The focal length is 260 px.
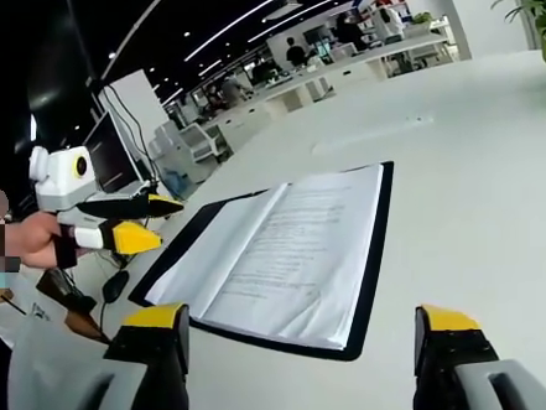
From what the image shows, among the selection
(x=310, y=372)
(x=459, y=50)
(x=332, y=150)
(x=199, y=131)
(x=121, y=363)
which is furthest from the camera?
(x=199, y=131)

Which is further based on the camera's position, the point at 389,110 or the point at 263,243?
the point at 389,110

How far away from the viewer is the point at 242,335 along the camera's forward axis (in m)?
0.256

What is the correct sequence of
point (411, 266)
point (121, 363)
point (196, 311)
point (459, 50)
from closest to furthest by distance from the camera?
point (121, 363)
point (411, 266)
point (196, 311)
point (459, 50)

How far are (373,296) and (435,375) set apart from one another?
0.145 m

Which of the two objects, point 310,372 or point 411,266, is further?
point 411,266

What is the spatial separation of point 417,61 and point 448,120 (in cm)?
398.5

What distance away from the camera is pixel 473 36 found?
1.544m

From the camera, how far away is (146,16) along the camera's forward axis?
2599 millimetres

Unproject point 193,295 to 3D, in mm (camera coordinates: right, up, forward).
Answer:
(-117, -131, 352)

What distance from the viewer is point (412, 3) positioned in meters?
4.340

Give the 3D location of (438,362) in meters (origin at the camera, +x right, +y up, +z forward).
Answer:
(0.067, -0.067, 0.078)

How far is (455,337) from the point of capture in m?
0.090

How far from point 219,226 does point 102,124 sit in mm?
505

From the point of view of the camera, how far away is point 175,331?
0.385 ft

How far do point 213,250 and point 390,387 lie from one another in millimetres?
355

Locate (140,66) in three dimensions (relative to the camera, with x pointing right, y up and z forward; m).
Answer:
(-2.704, 2.695, 4.184)

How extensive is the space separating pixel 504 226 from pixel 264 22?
20.855 feet

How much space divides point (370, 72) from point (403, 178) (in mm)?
2184

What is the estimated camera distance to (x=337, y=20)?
157.41 inches

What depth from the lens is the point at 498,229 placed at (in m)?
0.183

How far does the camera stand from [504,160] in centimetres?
24.2

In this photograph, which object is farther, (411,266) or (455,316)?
(411,266)
